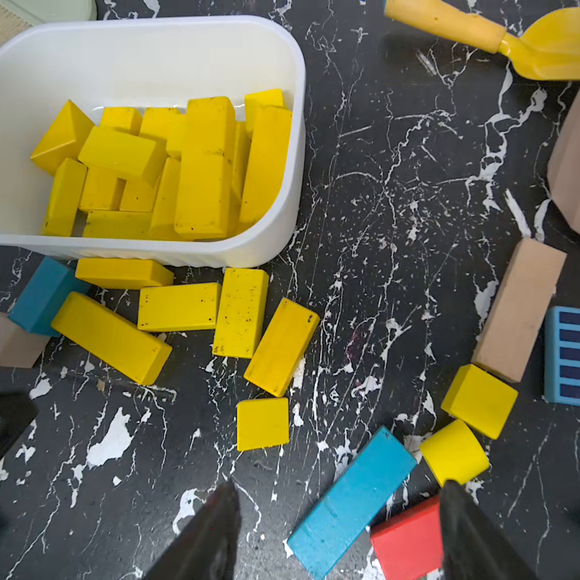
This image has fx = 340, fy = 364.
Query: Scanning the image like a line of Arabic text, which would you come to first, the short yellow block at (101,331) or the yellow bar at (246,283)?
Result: the yellow bar
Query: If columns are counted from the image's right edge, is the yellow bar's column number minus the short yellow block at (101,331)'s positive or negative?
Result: negative
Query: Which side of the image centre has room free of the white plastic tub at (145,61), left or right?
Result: right
